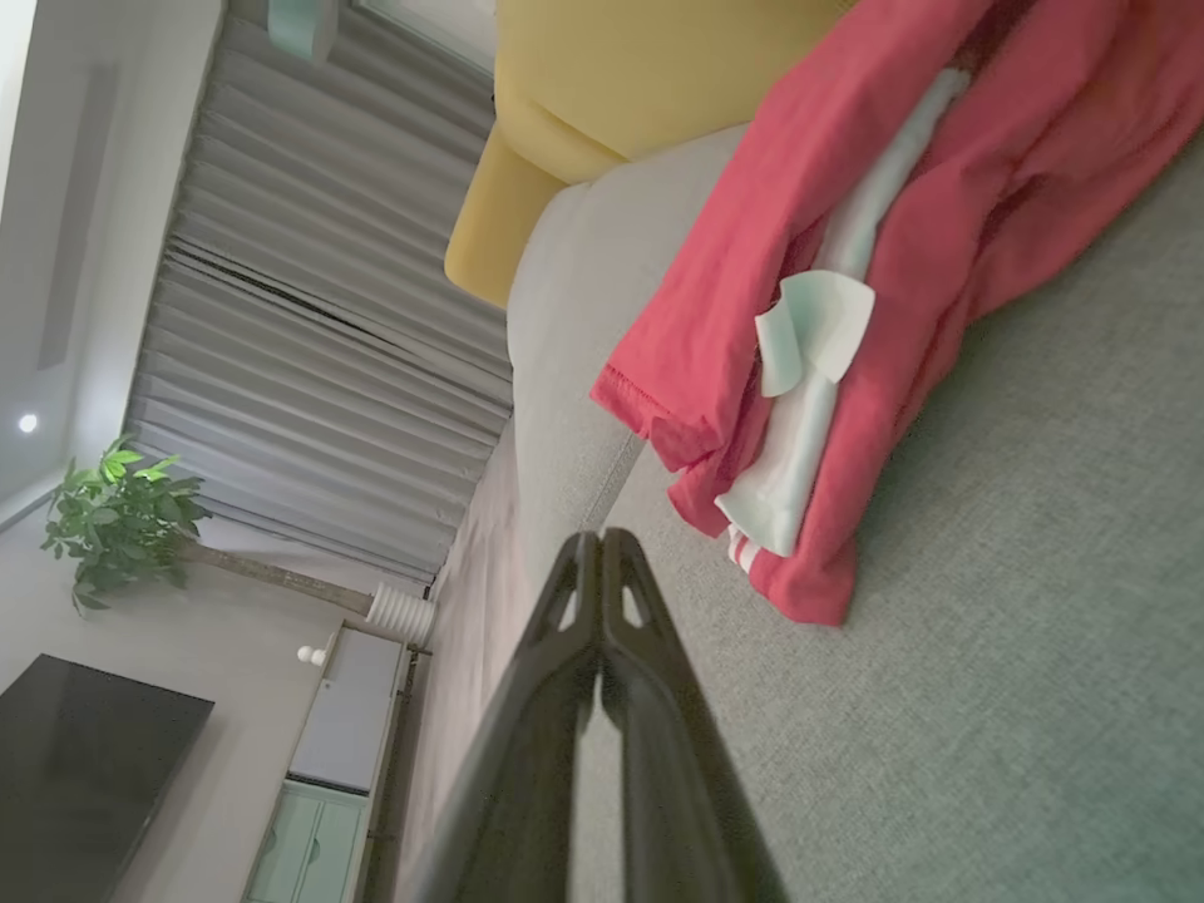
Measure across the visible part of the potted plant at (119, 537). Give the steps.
Real span ≈ 73.7 cm
Edge pixels: (94, 608), (145, 467)
Span in pixels = √((145 − 94)² + (608 − 467)²) = 150 px
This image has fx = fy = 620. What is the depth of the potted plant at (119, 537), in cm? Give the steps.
Depth = focal length × real span / span in pixels = 620 × 73.7 / 150 = 304.6 cm
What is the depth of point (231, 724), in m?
2.73
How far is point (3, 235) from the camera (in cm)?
252.2
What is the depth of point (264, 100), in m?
3.07
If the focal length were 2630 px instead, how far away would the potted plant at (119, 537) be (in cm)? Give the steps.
Depth = focal length × real span / span in pixels = 2630 × 73.7 / 150 = 1292.2 cm
